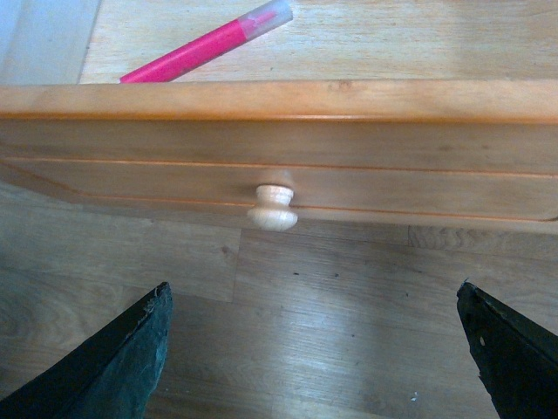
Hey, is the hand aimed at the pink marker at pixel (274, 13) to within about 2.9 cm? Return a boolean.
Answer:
false
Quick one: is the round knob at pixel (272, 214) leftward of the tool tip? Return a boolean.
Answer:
true
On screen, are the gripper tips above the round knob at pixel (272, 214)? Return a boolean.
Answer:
False.
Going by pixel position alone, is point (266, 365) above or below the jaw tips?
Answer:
Point (266, 365) appears below the jaw tips in the 2D image.
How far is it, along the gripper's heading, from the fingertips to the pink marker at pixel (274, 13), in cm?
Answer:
Something like 19.8 cm.
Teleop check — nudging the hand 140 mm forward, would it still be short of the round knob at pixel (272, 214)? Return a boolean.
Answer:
false
